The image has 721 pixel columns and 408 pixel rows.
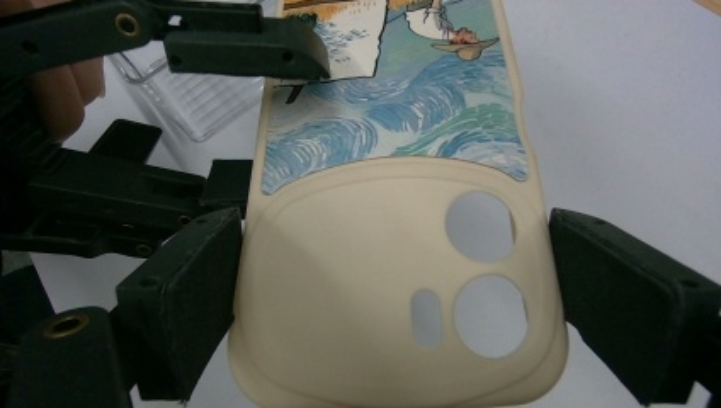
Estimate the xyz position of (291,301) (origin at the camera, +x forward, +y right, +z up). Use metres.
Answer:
(0.080, -0.015, -0.021)

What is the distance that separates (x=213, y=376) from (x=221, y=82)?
21.3cm

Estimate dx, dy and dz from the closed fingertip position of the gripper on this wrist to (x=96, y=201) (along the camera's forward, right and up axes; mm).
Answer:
(2, -91, 7)

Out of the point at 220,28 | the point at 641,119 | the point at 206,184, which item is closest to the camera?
the point at 220,28

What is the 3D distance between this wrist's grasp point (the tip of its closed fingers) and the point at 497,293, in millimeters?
143

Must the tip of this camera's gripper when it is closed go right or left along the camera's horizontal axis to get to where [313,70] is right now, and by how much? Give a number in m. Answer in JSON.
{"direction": "left", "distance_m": 0.020}

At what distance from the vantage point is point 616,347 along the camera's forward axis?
0.069 metres

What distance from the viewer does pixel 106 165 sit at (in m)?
0.123

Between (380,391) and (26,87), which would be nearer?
(380,391)

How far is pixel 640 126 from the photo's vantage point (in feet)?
0.827

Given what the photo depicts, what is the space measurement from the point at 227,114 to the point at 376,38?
209 mm

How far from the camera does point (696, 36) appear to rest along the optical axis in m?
0.272

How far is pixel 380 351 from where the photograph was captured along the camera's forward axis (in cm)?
7.4

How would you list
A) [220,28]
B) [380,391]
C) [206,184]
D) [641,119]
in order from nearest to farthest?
[380,391]
[220,28]
[206,184]
[641,119]

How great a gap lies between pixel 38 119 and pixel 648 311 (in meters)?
0.168

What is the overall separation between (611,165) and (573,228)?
210 mm

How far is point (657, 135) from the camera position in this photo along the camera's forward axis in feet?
0.817

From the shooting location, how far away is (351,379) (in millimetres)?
74

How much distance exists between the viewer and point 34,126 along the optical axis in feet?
0.385

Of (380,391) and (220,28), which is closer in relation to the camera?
(380,391)

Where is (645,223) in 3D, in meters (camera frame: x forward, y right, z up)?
(0.230, 0.179, -0.013)

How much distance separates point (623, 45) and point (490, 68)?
25.9cm

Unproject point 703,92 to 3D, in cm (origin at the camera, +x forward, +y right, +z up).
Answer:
(25.6, 23.9, 7.7)

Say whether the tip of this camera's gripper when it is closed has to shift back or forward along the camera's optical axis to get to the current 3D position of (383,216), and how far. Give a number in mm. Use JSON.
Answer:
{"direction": "back", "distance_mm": 31}

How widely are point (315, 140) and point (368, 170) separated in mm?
16

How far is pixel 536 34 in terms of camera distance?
0.940ft

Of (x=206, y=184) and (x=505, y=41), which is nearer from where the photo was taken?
(x=505, y=41)
